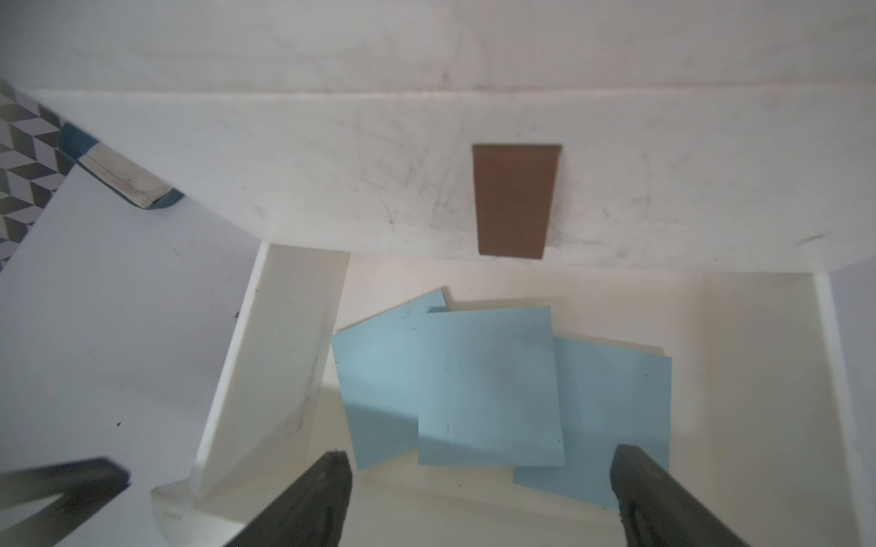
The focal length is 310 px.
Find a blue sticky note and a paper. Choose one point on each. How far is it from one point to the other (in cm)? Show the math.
Blue sticky note: at (488, 371), depth: about 17.3 cm
Paper: at (375, 350), depth: about 19.9 cm
Offset in the image plane: about 7.1 cm
Depth offset = 19.9 - 17.3 = 2.6 cm
Straight-line distance = sqrt(offset in the image plane^2 + depth offset^2) = sqrt(7.1^2 + 2.6^2) = 7.6 cm
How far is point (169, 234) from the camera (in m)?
0.351
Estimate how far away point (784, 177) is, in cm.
7.0
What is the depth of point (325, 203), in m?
0.108
